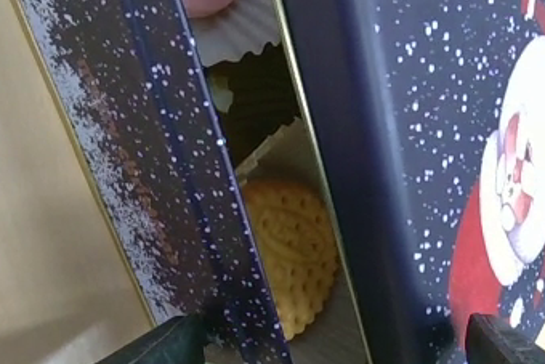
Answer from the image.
Prompt: Would the fingers be to the right of the tan cookie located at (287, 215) in this picture? Return JSON.
Response: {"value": true}

Prompt: Moving forward 20 mm, would the gripper's fingertips go farther than the tan cookie? Return JSON.
Response: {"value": false}

Prompt: In this photo, would you say the white paper liner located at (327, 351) is down or up from the tan cookie? Return JSON.
Response: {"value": "down"}

